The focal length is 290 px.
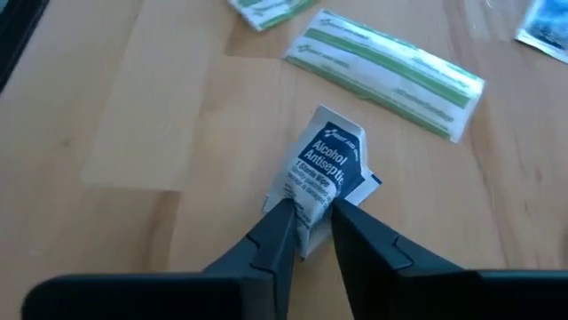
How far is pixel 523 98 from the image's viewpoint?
0.124 metres

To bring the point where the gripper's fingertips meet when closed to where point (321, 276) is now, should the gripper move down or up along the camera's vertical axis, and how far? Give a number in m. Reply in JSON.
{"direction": "down", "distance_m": 0.019}

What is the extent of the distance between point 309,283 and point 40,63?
140 millimetres

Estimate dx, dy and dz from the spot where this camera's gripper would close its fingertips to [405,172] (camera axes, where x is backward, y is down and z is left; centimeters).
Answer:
(-0.1, -1.4, -3.4)

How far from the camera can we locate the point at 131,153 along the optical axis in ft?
0.354

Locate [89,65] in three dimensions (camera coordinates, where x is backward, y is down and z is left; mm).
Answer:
(-121, -41, 85)

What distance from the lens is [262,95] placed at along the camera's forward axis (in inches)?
4.68

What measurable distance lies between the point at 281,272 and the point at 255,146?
55mm

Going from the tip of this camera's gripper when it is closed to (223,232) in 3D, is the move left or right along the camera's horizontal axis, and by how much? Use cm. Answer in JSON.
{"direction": "left", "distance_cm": 3.3}

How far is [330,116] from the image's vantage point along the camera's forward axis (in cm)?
9.9

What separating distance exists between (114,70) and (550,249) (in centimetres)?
18.2

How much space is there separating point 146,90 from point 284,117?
0.058 metres

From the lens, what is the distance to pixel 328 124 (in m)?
0.098

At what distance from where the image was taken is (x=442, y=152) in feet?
0.372

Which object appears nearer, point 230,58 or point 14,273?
point 14,273

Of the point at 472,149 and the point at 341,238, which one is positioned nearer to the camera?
the point at 341,238

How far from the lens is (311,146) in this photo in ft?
0.321

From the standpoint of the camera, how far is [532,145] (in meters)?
0.116

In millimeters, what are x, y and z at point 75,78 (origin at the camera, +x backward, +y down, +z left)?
(-118, -34, 89)

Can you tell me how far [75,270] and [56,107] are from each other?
0.214ft

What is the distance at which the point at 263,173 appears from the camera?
10.7cm

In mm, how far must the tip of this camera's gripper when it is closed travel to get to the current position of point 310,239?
18

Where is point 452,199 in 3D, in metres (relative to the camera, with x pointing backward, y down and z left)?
(-0.107, 0.014, -0.061)

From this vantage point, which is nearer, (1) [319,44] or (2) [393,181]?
(2) [393,181]
